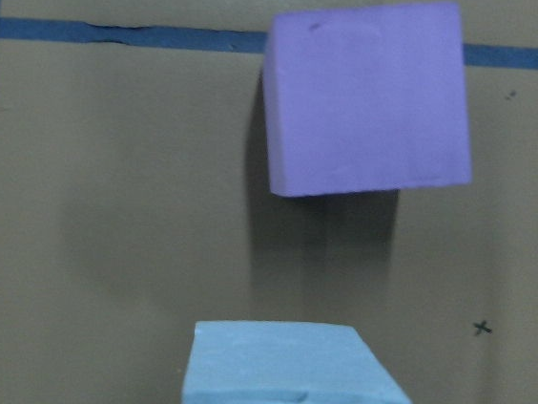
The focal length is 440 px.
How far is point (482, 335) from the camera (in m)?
0.207
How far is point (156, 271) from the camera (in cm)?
20.4
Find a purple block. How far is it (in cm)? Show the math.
Position in the image: (364, 91)
Endpoints: (359, 8), (371, 190)
Size in pixels = √((371 − 359)² + (190 − 8)²) = 182 px
Real size ≈ 6.0 cm
Distance from the camera = focal length × real size / size in pixels = 440 × 6.0 / 182 = 14.5 cm
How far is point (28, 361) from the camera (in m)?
0.202
